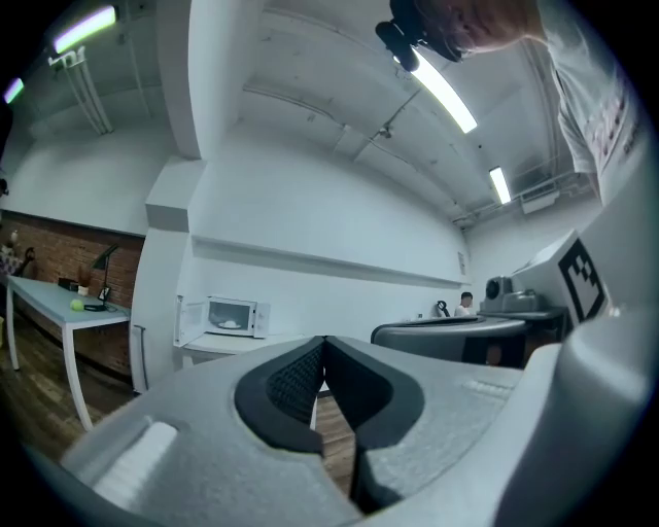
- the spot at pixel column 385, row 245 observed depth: 2.018 meters.
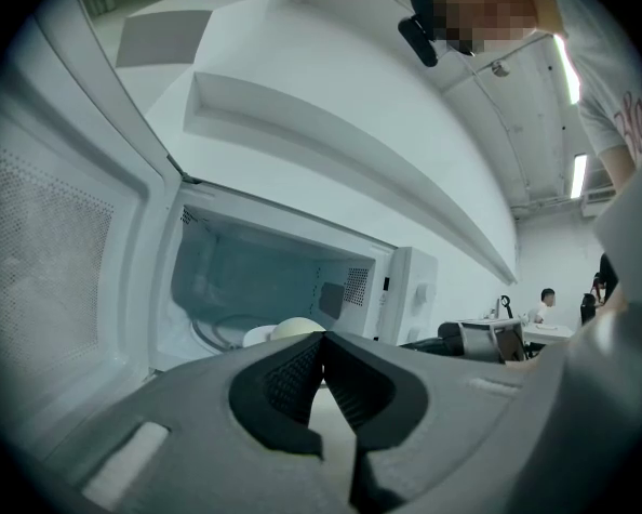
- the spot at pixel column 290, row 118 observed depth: 0.506 meters.
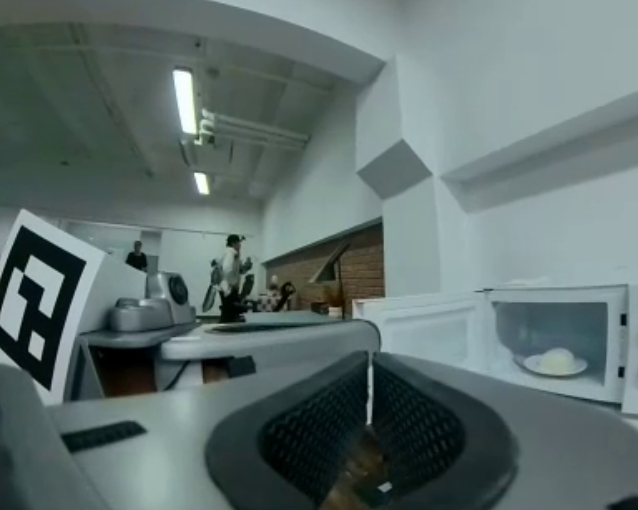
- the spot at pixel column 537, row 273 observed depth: 0.671 meters.
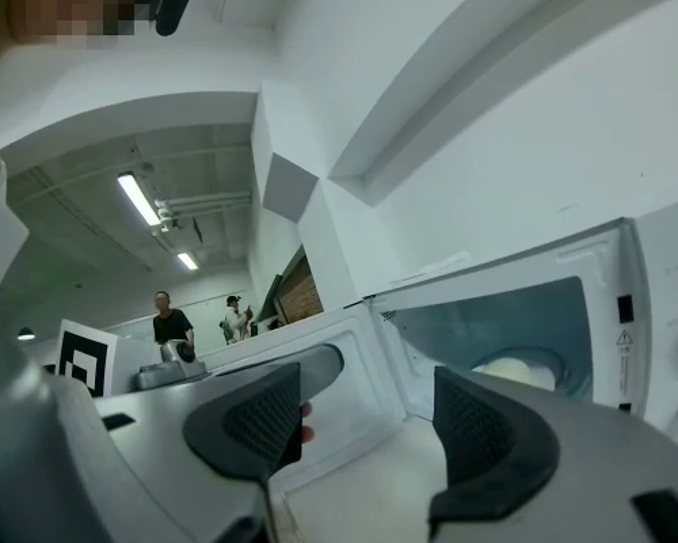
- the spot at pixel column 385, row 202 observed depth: 0.745 meters.
